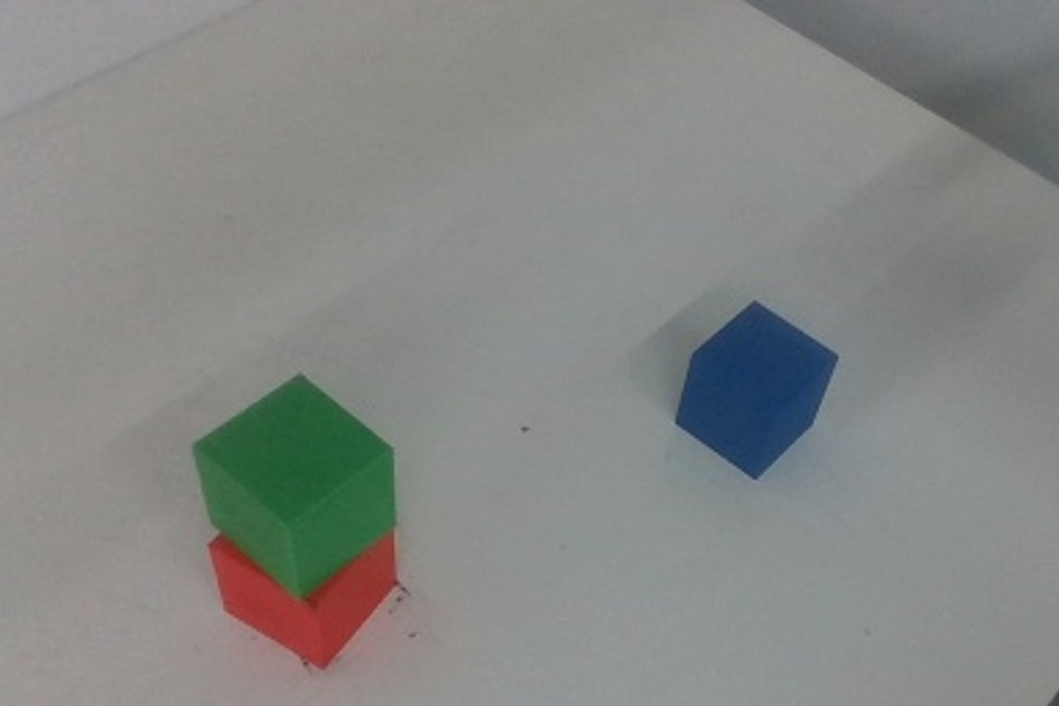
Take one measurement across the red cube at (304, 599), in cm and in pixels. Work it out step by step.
Actual size ≈ 6.3 cm
Opposite edges: (223, 602), (383, 597)
Size in pixels = √((383 - 223)² + (602 - 597)²) = 160 px
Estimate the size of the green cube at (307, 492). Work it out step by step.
Actual size ≈ 6.6 cm
Opposite edges: (245, 412), (354, 554)
Size in pixels = √((354 - 245)² + (554 - 412)²) = 179 px
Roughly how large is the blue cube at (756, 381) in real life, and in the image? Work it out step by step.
Actual size ≈ 6.7 cm
Opposite edges: (712, 446), (794, 328)
Size in pixels = √((794 - 712)² + (446 - 328)²) = 144 px
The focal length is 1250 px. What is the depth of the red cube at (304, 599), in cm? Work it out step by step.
Depth = focal length × actual size / size in pixels = 1250 × 6.3 / 160 = 49.2 cm
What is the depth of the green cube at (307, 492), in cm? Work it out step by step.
Depth = focal length × actual size / size in pixels = 1250 × 6.6 / 179 = 46.1 cm
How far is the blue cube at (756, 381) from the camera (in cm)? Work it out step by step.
Depth = focal length × actual size / size in pixels = 1250 × 6.7 / 144 = 58.2 cm
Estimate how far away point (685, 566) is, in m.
0.561
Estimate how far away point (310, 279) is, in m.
0.641
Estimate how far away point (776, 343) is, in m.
0.571
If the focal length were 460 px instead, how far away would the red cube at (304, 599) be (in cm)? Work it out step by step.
Depth = focal length × actual size / size in pixels = 460 × 6.3 / 160 = 18.1 cm
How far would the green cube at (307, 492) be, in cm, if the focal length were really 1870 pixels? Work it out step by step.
Depth = focal length × actual size / size in pixels = 1870 × 6.6 / 179 = 68.9 cm
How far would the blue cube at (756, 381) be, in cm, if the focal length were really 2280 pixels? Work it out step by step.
Depth = focal length × actual size / size in pixels = 2280 × 6.7 / 144 = 106.1 cm
